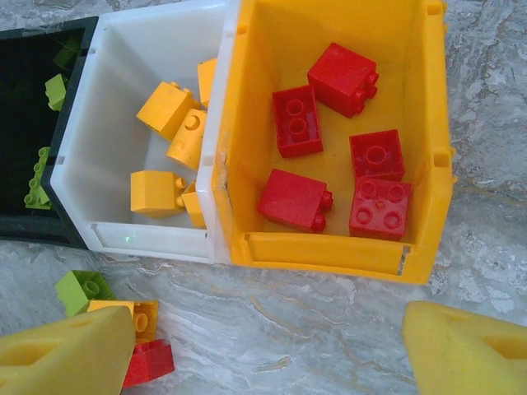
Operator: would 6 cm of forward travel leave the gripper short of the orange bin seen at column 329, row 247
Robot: yes
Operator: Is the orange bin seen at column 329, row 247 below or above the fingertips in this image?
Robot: above
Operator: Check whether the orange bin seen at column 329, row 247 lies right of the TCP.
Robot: yes
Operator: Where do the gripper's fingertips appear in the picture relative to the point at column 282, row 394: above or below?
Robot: above
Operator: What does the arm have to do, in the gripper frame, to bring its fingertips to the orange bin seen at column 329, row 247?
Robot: 3.7 cm right, 3.5 cm down, 8.9 cm forward
